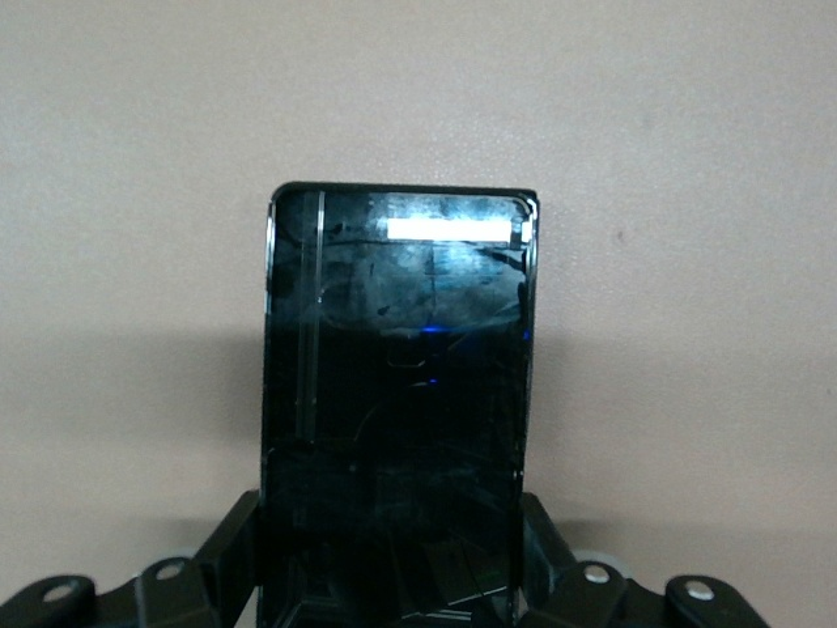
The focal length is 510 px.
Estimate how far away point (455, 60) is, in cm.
13.7
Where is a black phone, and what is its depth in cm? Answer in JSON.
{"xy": [399, 306], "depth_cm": 13.0}
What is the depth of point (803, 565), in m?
0.142
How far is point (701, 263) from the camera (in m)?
0.138
